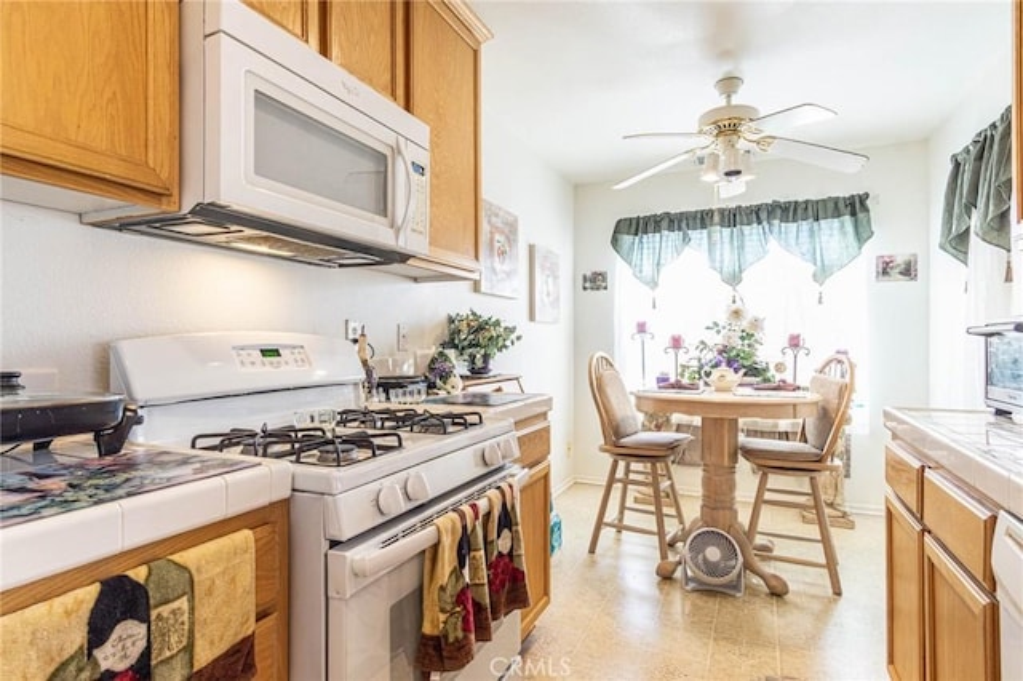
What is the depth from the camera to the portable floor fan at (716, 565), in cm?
249.4
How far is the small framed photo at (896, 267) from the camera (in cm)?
361.1
